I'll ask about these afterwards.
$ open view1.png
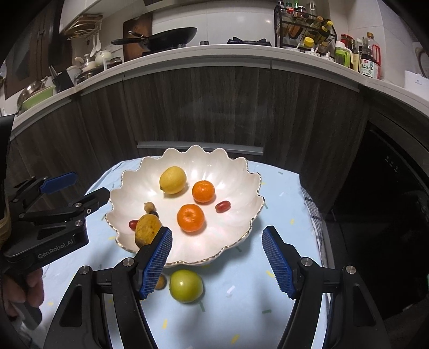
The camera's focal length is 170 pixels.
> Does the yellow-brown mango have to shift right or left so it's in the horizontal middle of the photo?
Right.
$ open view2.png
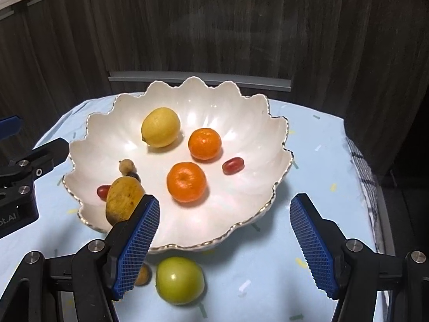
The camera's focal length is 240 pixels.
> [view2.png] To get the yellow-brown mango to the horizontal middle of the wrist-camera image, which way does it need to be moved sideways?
Right.
